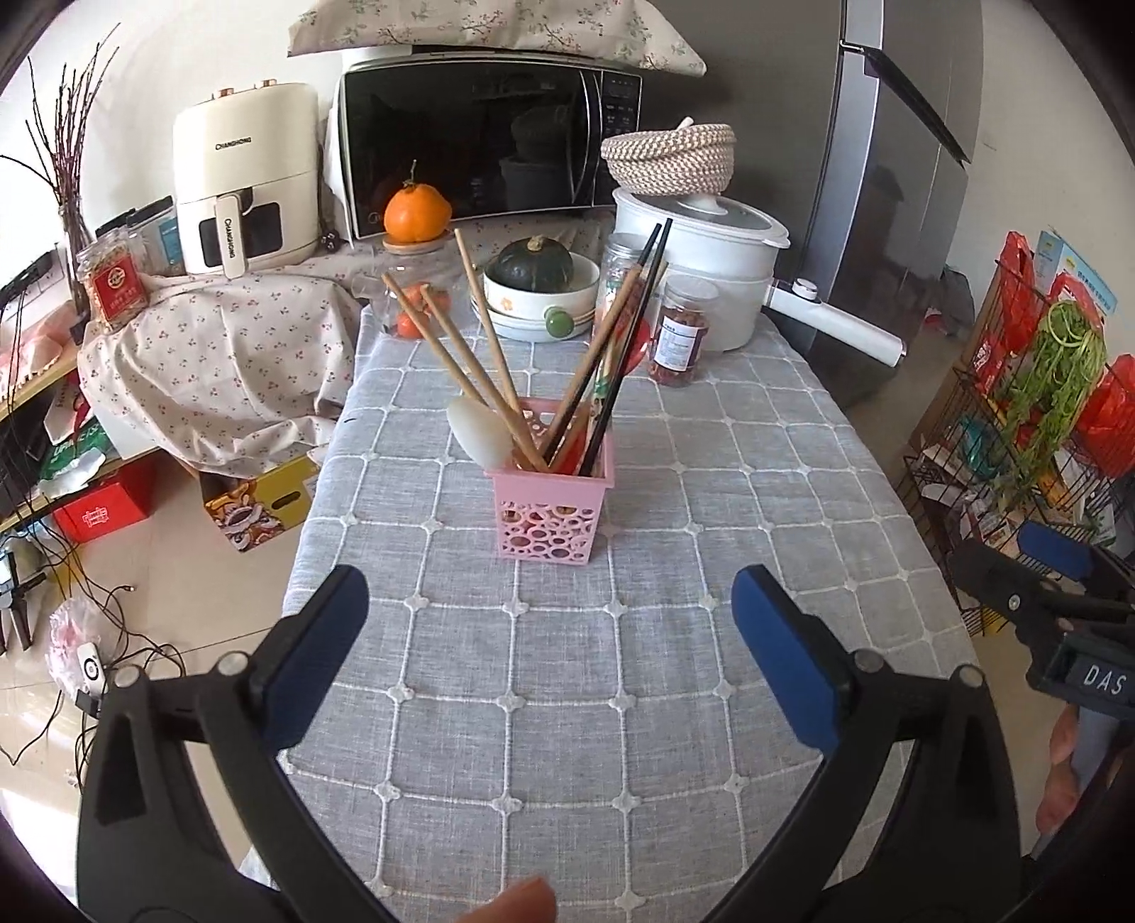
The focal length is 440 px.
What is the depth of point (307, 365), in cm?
57.8
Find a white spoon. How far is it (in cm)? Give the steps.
Location: (482, 434)
Edge pixels: (455, 399), (508, 466)
Size in the image = √((508 − 455)² + (466 − 399)²) = 85 px
True size ≈ 4.7 cm
Depth = focal length × true size ÷ size in the image = 440 × 4.7 ÷ 85 = 24.3 cm
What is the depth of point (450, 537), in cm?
33.3
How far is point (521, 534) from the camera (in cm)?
30.1
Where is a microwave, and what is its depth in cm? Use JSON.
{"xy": [506, 133], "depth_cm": 49.2}
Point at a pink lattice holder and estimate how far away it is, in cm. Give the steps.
Location: (545, 514)
Edge pixels: (494, 509), (603, 497)
Size in the image = √((603 − 494)² + (509 − 497)²) = 110 px
True size ≈ 7.2 cm
Depth = focal length × true size ÷ size in the image = 440 × 7.2 ÷ 110 = 28.8 cm
